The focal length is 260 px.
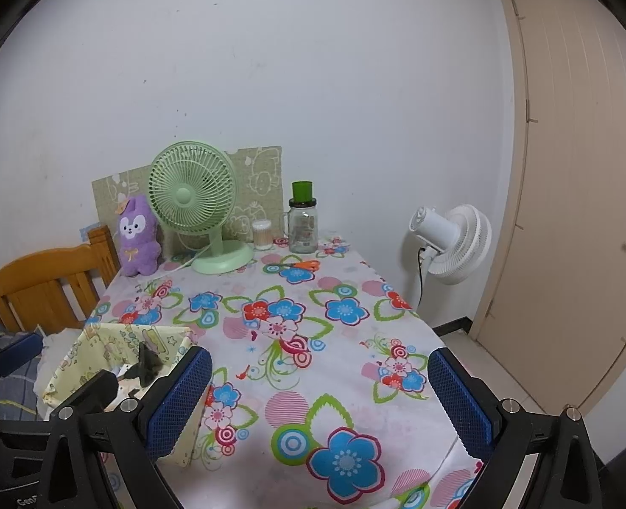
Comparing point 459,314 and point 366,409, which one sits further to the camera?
point 459,314

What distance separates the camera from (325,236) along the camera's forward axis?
31.65 inches

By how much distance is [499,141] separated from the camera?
0.87 metres

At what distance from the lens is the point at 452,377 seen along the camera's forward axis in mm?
80

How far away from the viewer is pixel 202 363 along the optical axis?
0.315 ft

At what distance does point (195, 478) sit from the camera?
0.614 ft

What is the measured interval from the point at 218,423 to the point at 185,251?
0.59 metres

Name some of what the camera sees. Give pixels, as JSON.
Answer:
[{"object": "door", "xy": [588, 196]}, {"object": "pale yellow patterned box", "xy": [67, 370]}]

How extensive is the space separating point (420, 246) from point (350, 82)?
26.24 inches

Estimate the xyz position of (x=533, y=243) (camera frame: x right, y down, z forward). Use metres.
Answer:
(0.984, -0.074, 0.860)

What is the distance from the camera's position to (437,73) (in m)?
0.69

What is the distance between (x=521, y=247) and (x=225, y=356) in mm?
1258

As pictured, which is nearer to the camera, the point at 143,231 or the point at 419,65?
the point at 143,231

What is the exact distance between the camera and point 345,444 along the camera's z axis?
9.38 inches

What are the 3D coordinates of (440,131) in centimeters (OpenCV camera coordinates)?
(45.7, -45.5, 79.2)

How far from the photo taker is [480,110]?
784 millimetres

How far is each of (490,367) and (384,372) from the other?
1.23 m

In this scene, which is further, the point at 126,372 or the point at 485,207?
the point at 485,207
